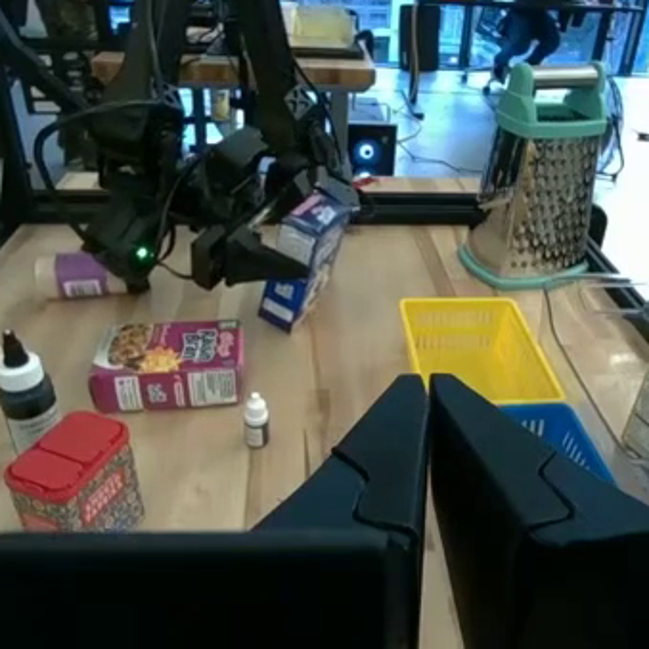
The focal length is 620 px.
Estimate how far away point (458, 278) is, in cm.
75.0
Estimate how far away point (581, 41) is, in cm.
421.3
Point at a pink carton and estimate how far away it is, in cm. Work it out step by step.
Position in the image: (167, 364)
Edge pixels: (92, 369), (243, 362)
Span in pixels = sqrt((243 - 92)^2 + (369 - 362)^2) = 151 px
Actual span: about 12.2 cm
Depth = focal length * actual span / span in pixels = 620 * 12.2 / 151 = 50.1 cm
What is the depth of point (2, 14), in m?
0.713
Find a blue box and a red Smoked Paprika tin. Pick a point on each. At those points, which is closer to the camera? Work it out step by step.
Blue box: at (313, 226), depth: about 57.5 cm
Red Smoked Paprika tin: at (69, 479), depth: about 35.5 cm
Comparison: 35.5 < 57.5
Answer: red Smoked Paprika tin
